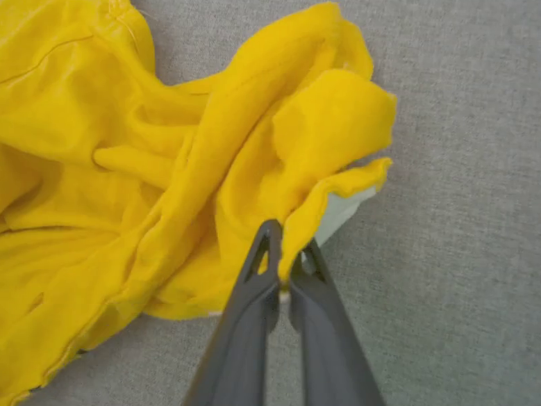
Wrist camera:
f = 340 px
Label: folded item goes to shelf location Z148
Operator: How far off is the surface at (219, 8) from whoever took this picture? Use a full sentence.
Robot: In camera coordinates, the surface at (219, 8) has a depth of 186 mm.
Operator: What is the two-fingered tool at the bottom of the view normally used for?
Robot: It is used for gripping and picking things up.
Operator: From this vantage point, how far off is the garment seen at (51, 166)? Use a full sentence.
Robot: In camera coordinates, the garment seen at (51, 166) has a depth of 166 mm.
Operator: If I'm looking through this camera, how far away is the surface at (434, 351)? Use a full sentence.
Robot: The surface at (434, 351) appears at a camera distance of 129 mm.
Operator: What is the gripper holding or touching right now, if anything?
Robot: The edge of the yellow cloth
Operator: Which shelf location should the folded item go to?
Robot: The folded item should go to shelf location Z148.
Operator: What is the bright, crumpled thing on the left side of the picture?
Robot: A piece of yellow fabric
Operator: Check whether the distance from the camera to the surface at (98, 175) is below 90 mm.
Robot: no
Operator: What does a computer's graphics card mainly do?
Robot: It mainly produces the images that are shown on the screen.
